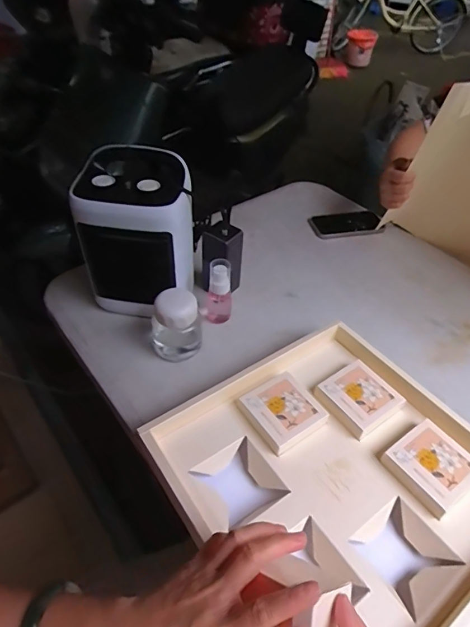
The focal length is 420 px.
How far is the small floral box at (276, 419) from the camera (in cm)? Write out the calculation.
Endpoints: (262, 384), (304, 438)
Actual size ≈ 8.9 cm
Size in pixels = √((304 - 262)² + (438 - 384)²) = 68 px
Depth = focal length × actual size / size in pixels = 420 × 8.9 / 68 = 55.0 cm
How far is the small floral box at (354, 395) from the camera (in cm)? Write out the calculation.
Endpoints: (333, 374), (383, 422)
Actual size ≈ 9.4 cm
Size in pixels = √((383 - 333)² + (422 - 374)²) = 69 px
Depth = focal length × actual size / size in pixels = 420 × 9.4 / 69 = 57.2 cm
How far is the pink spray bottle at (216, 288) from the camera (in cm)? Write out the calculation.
Endpoints: (226, 260), (213, 323)
Actual size ≈ 10.7 cm
Size in pixels = √((226 - 213)² + (323 - 260)²) = 64 px
Depth = focal length × actual size / size in pixels = 420 × 10.7 / 64 = 70.2 cm
